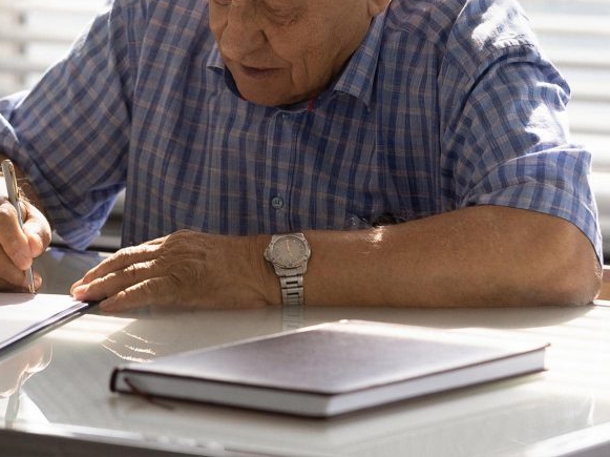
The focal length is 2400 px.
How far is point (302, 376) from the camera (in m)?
1.898
